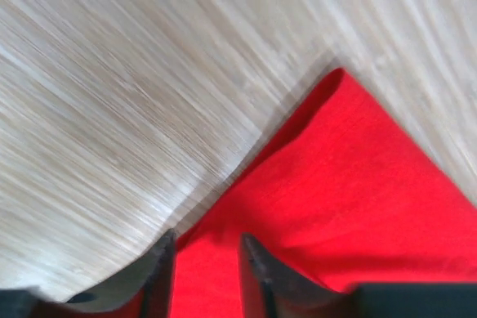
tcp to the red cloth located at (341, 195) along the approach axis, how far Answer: 38mm ahead.
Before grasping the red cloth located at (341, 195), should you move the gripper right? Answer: Yes
